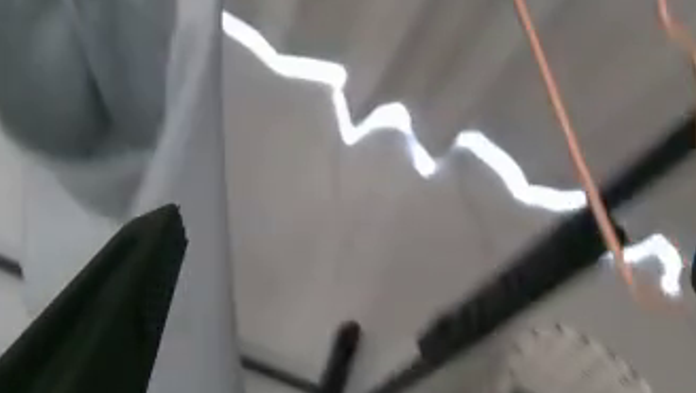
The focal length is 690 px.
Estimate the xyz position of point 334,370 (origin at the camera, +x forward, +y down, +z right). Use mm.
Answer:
(1097, 281, -22)

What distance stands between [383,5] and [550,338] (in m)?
0.661

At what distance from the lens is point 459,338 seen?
0.608 metres

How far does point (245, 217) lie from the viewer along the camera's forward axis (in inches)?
47.36

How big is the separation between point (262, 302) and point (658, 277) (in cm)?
85.4

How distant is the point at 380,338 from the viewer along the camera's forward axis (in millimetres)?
1171

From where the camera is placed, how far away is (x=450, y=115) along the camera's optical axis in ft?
4.225

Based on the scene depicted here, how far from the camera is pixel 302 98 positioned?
1341 mm

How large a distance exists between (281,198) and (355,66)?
0.289 meters

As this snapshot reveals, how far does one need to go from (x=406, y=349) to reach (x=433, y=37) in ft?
1.763

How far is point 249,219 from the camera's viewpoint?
1.200 metres

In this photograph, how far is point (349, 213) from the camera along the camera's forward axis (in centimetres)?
126.3

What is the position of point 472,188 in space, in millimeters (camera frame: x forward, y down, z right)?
(1369, -16, 249)

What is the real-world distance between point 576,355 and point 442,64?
0.623 m

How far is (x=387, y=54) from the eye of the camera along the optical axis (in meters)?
1.223

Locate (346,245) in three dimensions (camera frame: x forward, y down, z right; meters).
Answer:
(1.235, 0.089, -0.001)

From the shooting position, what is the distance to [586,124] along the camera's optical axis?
124.4 cm
